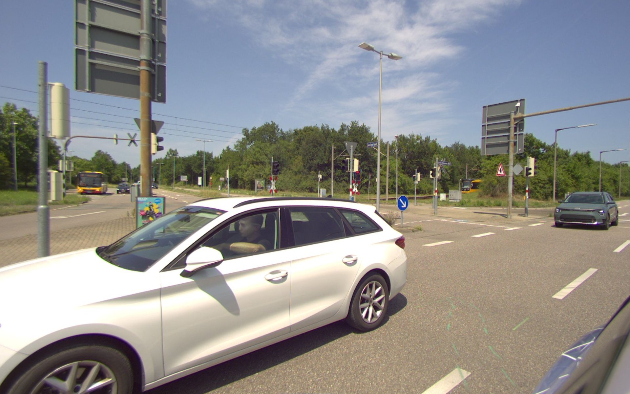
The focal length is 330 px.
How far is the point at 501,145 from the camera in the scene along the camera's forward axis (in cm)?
1949

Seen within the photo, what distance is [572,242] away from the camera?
960cm

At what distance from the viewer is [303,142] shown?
6077 cm

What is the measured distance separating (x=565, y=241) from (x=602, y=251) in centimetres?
152

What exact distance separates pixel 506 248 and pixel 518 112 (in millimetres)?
13196

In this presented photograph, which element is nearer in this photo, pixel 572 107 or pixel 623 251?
pixel 623 251

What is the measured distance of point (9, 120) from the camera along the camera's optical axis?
35.8 metres

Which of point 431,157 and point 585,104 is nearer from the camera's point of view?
point 585,104

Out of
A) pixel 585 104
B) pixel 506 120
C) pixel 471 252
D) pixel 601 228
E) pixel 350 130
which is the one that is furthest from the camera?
pixel 350 130

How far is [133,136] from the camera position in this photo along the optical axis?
3009cm

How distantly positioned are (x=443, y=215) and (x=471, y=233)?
8100 mm

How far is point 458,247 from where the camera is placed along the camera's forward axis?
8847 mm

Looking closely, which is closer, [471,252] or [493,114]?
[471,252]

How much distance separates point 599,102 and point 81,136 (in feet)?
117

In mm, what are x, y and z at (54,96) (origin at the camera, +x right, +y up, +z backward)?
(-4288, 1566, -5455)

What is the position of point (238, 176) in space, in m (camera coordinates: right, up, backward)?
(-16.96, 3.84, -76.50)

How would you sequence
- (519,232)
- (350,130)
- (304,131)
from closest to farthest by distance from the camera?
(519,232) → (350,130) → (304,131)

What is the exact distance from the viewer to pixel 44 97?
534 centimetres

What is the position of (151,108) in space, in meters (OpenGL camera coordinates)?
(-4.03, 2.06, -8.24)

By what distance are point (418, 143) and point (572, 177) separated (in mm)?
31941

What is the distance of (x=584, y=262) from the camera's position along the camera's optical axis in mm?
6892

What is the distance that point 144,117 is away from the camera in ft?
26.4

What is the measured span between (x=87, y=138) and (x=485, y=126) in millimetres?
31352
